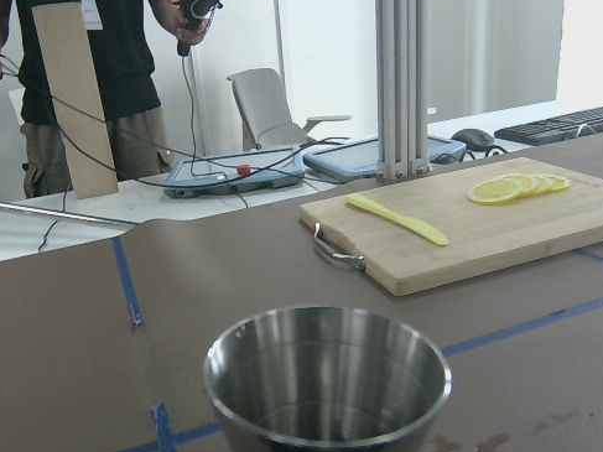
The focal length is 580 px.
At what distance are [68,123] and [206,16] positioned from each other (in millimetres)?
389

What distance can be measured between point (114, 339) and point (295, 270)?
0.603 feet

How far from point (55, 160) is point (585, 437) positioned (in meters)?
1.486

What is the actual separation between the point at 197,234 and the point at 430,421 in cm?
54.3

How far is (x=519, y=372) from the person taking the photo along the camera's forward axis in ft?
1.264

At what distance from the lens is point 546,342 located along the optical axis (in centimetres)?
41.5

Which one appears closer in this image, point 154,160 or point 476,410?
point 476,410

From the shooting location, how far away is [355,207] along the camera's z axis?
2.171 ft

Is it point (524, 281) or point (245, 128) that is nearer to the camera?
point (524, 281)

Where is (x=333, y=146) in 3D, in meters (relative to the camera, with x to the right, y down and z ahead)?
(0.078, -0.193, 1.412)

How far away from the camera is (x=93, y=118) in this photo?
1.205 metres

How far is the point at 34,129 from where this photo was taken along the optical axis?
1534 mm

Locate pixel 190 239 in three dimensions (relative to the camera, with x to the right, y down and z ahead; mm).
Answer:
(-131, 16, 670)

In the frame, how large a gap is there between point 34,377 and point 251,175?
0.780 metres

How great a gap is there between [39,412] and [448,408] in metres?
0.273

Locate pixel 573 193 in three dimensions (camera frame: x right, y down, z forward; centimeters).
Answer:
(29.7, -3.5, 64.4)

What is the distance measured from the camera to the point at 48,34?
1134 mm

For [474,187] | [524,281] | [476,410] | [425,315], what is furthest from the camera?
[474,187]

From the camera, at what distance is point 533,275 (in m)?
0.510

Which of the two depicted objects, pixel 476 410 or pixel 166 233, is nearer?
pixel 476 410

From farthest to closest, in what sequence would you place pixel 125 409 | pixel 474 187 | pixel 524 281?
pixel 474 187 > pixel 524 281 > pixel 125 409

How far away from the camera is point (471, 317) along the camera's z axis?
455mm

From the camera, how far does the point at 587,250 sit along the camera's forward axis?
0.547 metres
